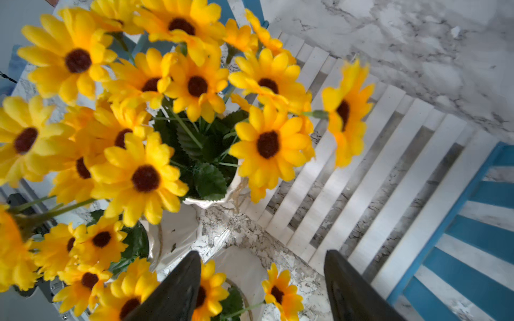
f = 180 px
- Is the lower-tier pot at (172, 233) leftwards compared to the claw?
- Yes
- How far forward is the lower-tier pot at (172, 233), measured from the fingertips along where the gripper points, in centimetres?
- Still 8.9 cm.
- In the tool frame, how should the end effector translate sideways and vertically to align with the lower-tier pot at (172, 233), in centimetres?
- It's 10.3 cm to the left and 7.9 cm down.
